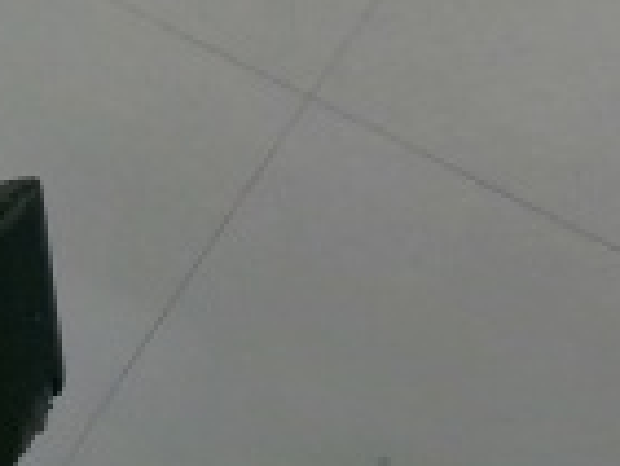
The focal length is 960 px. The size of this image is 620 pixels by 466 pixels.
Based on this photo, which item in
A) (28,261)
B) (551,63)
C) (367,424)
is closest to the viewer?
(28,261)

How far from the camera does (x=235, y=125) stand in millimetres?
208

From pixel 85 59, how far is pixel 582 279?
11.9 centimetres

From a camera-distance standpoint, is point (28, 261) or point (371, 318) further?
point (371, 318)

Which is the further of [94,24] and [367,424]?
[94,24]

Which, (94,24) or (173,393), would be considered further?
(94,24)

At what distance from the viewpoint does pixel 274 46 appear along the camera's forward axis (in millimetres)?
214

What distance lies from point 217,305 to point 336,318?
0.02m

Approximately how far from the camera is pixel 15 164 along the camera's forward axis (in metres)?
0.21

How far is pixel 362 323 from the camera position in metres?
0.19

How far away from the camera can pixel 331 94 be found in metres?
0.21

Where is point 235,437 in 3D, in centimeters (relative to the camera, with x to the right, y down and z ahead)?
(-1.3, 3.8, 18.5)

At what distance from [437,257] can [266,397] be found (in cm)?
4.3

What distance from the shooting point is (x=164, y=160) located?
20.7 cm

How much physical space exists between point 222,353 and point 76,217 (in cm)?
4.3

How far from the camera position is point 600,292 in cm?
18.6

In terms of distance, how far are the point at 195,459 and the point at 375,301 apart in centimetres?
4.5

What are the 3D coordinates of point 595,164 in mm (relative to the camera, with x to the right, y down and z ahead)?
(60, -14, 196)

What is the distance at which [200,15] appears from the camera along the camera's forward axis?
8.63 inches

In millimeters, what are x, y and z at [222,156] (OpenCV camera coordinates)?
(-18, -17, 206)

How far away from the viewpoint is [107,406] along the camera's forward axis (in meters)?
0.19

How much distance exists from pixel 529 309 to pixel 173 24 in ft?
0.34

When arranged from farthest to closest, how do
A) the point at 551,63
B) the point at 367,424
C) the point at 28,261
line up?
the point at 551,63
the point at 367,424
the point at 28,261
